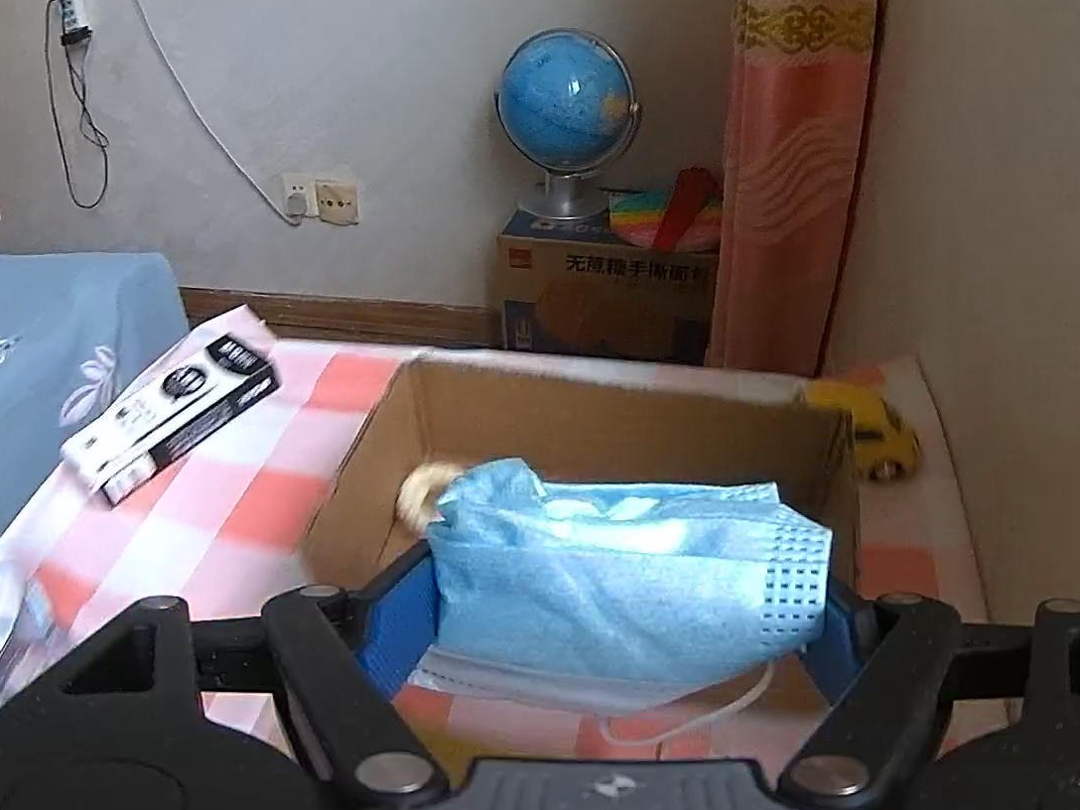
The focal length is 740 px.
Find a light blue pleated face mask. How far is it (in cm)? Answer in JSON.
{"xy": [599, 597], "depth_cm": 11.6}
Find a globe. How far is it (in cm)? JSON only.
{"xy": [566, 94], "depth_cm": 96.1}
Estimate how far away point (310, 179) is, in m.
1.299
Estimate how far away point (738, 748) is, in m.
0.280
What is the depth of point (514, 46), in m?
1.111
